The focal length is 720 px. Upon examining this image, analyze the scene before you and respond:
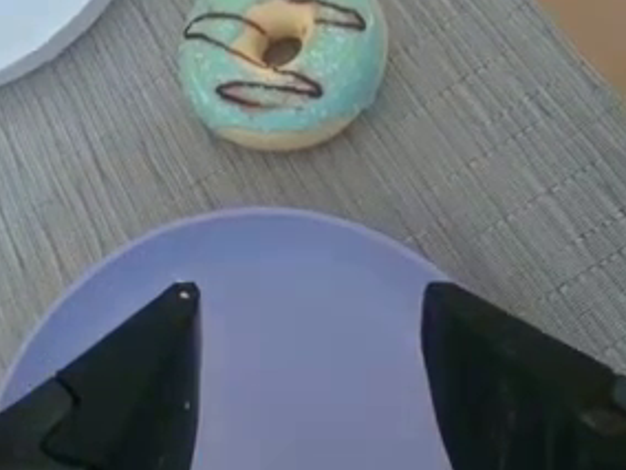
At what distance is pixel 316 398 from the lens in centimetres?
26.0

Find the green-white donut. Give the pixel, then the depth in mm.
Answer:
(278,47), 283 mm

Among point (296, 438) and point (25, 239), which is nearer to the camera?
point (296, 438)

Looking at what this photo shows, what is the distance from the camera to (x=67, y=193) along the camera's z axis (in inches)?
12.11

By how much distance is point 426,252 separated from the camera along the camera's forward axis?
0.894 feet

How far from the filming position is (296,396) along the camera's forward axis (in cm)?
26.2

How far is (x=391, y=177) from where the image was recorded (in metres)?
0.283

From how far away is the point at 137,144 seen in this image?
0.308m

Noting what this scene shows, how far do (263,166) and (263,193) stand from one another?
0.038 feet

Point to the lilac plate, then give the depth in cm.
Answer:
(283, 301), 27.0 cm

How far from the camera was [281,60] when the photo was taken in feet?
0.920

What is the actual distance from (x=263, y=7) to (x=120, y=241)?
11.3cm

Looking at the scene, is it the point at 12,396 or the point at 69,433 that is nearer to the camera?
the point at 69,433

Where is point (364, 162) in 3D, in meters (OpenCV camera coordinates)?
(0.020, -0.029, 0.287)

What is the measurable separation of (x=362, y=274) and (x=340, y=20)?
9.7 centimetres

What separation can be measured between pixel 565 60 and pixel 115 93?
19.0 centimetres

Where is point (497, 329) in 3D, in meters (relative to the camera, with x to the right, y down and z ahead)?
(0.022, 0.011, 0.088)

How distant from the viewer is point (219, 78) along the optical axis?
0.908 feet

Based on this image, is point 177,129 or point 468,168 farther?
point 177,129
